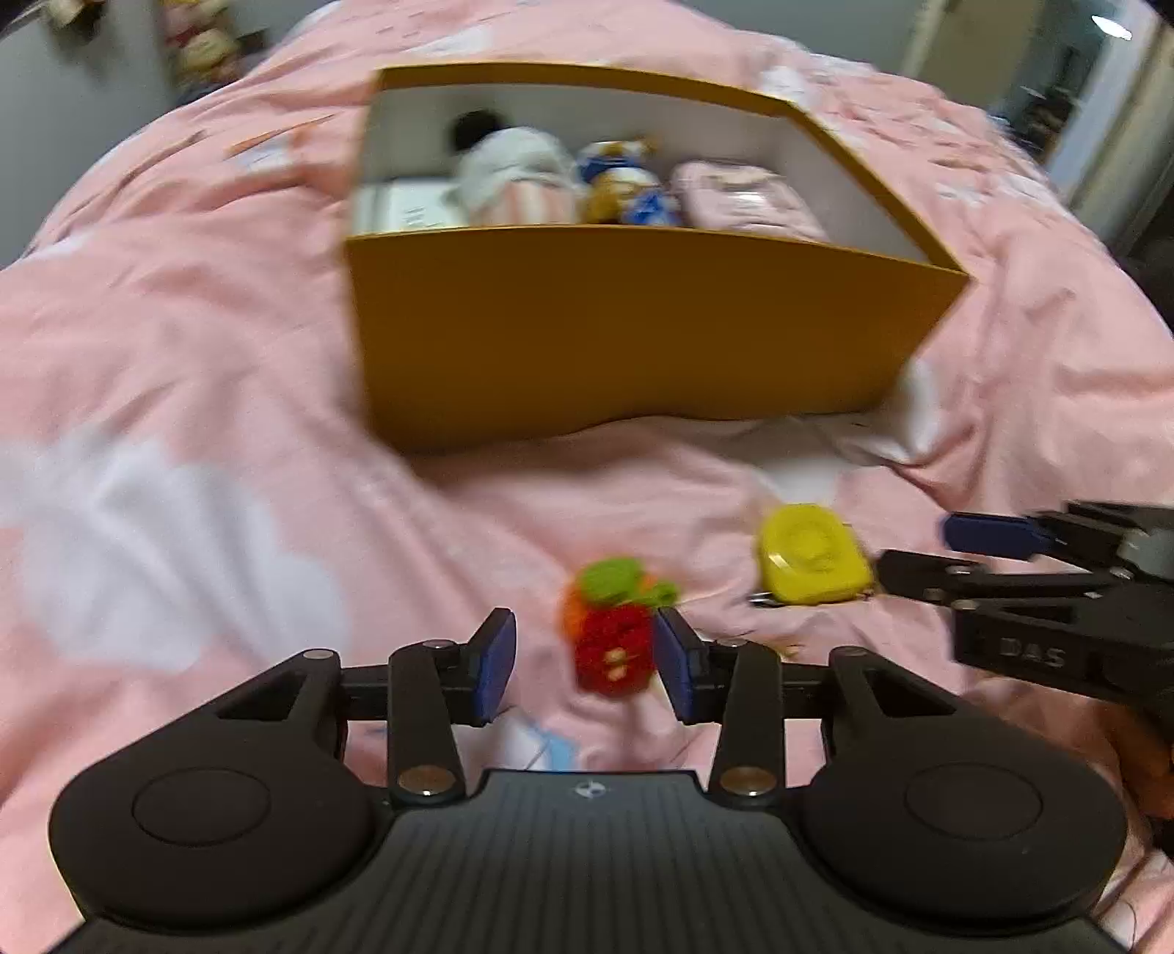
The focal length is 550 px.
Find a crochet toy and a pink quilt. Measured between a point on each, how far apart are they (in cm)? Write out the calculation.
Crochet toy: pixel (609, 607), depth ≈ 19.2 cm
Pink quilt: pixel (205, 514), depth ≈ 14.5 cm
Gap across the image ≈ 13.5 cm
Depth gap = 19.2 − 14.5 = 4.7 cm
Straight-line distance = √(gap across the image² + depth gap²) = √(13.5² + 4.7²) = 14.3 cm
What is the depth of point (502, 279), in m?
0.174
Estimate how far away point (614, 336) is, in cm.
21.2
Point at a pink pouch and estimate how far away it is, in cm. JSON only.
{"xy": [723, 197], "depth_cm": 31.5}
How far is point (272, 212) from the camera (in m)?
0.261
